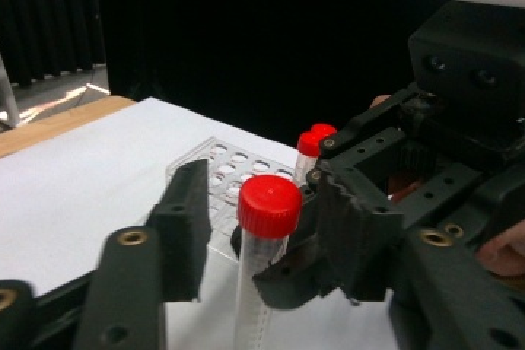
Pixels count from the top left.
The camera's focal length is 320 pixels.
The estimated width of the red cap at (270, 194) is 1 in.
